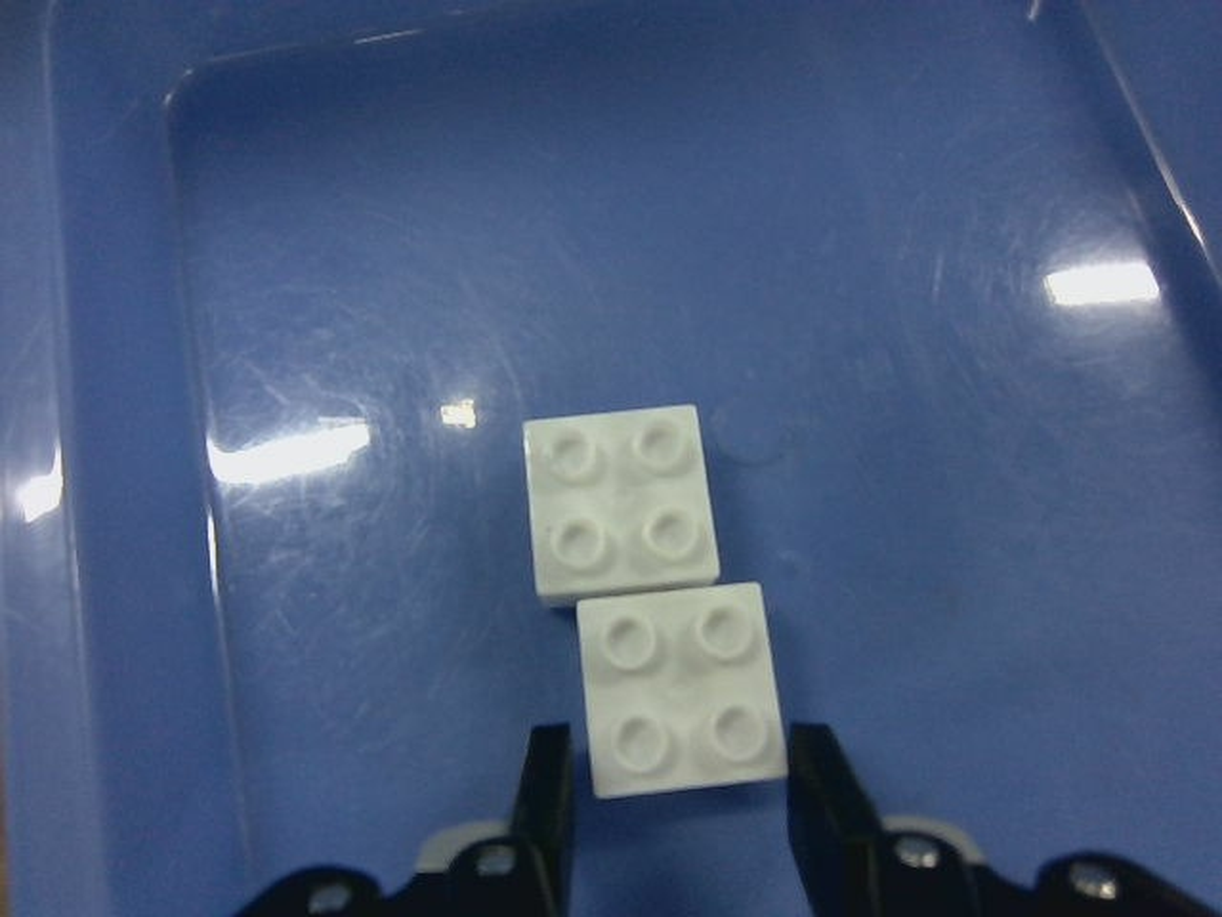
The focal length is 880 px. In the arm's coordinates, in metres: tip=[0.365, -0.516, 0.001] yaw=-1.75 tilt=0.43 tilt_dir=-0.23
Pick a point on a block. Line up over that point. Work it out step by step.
Block: pixel (676, 663)
Spot straight below the gripper: (682, 784)
Error right in the picture ≈ -0.002 m
Error up in the picture ≈ 0.019 m
Picture right, in the arm's axes = (cos(yaw), sin(yaw)) = (cos(-1.75), sin(-1.75)) = (-0.178, -0.984)
Picture up, in the arm's axes = (-sin(yaw), cos(yaw)) = (0.984, -0.178)
Move = error right * picture right + error up * picture up = -0.002 * (-0.178, -0.984) + 0.019 * (0.984, -0.178) = (0.019, -0.001) m
Goal = tip + move = (0.365, -0.516) + (0.019, -0.001) = (0.384, -0.517) m
Distance to move = sqrt(0.019^2 + (-0.001)^2) = 0.019 m
Lined up to begin with (within 0.02 m)? 0.019 < 0.02, so yes
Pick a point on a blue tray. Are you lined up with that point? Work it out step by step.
Blue tray: pixel (375, 230)
Spot straight below the gripper: (682, 784)
Error right in the picture ≈ -0.063 m
Error up in the picture ≈ 0.114 m
Picture right, in the arm's axes = (cos(yaw), sin(yaw)) = (cos(-1.75), sin(-1.75)) = (-0.178, -0.984)
Picture up, in the arm's axes = (-sin(yaw), cos(yaw)) = (0.984, -0.178)
Move = error right * picture right + error up * picture up = -0.063 * (-0.178, -0.984) + 0.114 * (0.984, -0.178) = (0.123, 0.042) m
Goal = tip + move = (0.365, -0.516) + (0.123, 0.042) = (0.488, -0.474) m
Distance to move = sqrt(0.123^2 + 0.042^2) = 0.130 m
Lined up (within 0.02 m)? 0.130 >= 0.02, so no
